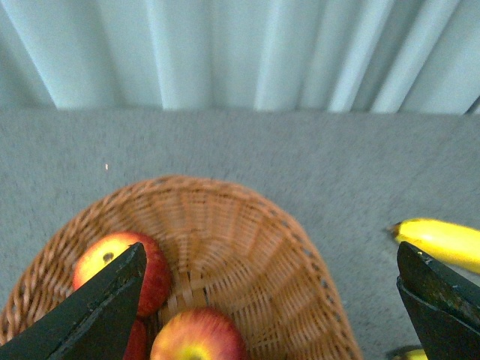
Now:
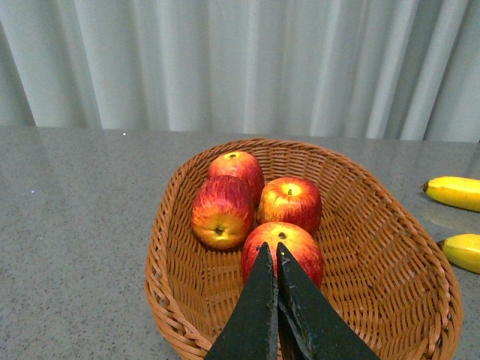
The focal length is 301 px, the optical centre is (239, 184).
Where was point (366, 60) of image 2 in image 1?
[338, 2]
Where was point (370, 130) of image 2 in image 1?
[334, 102]
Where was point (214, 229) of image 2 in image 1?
out of view
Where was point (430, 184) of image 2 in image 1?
[402, 232]
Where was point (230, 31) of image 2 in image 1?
out of view
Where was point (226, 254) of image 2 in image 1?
out of view
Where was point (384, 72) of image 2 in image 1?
[362, 24]
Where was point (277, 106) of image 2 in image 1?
[209, 69]
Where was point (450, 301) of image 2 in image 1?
out of view
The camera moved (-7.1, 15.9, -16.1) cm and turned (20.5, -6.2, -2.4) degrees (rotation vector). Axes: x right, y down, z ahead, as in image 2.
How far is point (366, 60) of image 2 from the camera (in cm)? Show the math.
In image 1: (338, 2)
Lens distortion: small
With the camera's turn undone = (338, 2) rotated by (-20.5, 6.2, 2.4) degrees = (365, 128)
Shift in y = 128 − 60 = 68 px
Pixels from centre = 128 − 184 = -56 px
Depth = (focal length × move down − pixels from centre × move ahead) / shift = (301 × 15.9 − (-56) × (-16.1)) / 68 = (4785.9 − 901.6) / 68 = 3884.3 / 68 = 57.1 cm
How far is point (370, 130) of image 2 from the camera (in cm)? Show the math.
In image 1: (334, 102)
Lens distortion: small
With the camera's turn undone = (334, 102) rotated by (-20.5, 6.2, 2.4) degrees = (369, 215)
Shift in y = 215 − 130 = 85 px
Pixels from centre = 215 − 184 = 31 px
Depth = (focal length × move down − pixels from centre × move ahead) / shift = (301 × 15.9 − 31 × (-16.1)) / 85 = (4785.9 − (-499.1)) / 85 = 5285 / 85 = 62.2 cm
